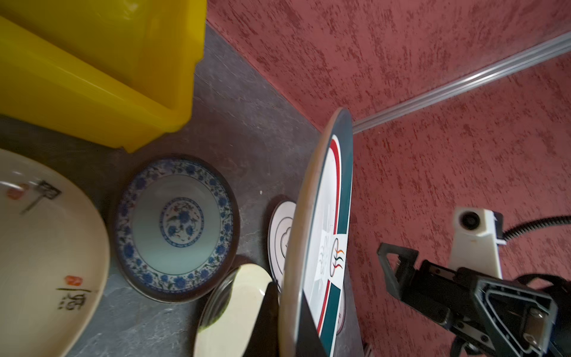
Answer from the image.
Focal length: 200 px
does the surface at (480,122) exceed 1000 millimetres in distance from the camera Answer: no
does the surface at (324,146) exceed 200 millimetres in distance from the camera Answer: no
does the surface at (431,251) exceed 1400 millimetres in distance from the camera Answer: no
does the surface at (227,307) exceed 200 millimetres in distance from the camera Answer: yes
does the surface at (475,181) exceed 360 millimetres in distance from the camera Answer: yes
